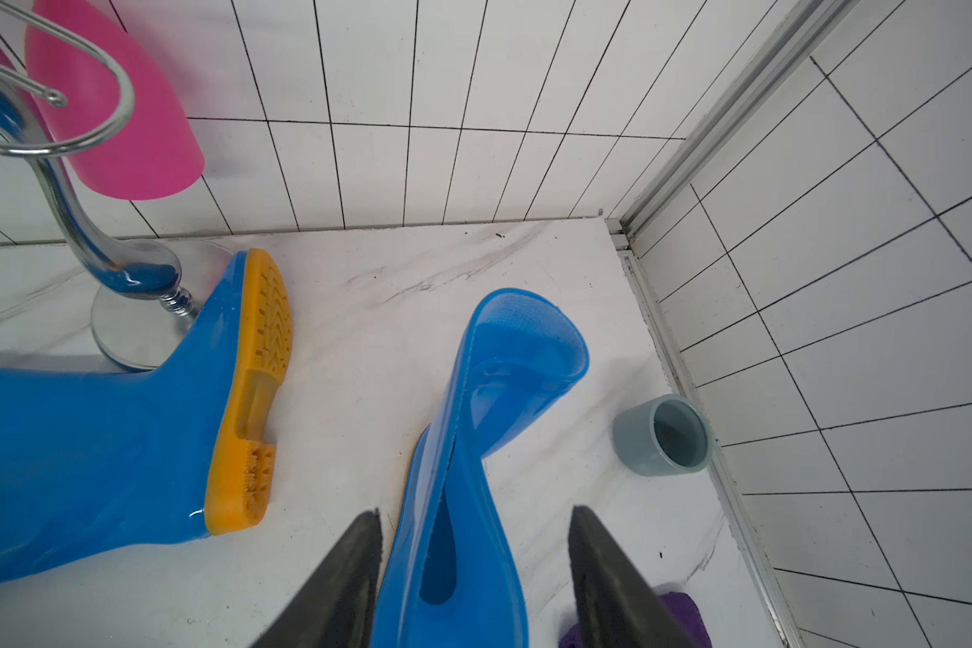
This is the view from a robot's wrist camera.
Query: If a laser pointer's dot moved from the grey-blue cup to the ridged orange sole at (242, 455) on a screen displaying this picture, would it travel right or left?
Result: left
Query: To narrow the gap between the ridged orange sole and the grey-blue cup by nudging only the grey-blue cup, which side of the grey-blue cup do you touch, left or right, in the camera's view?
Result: right
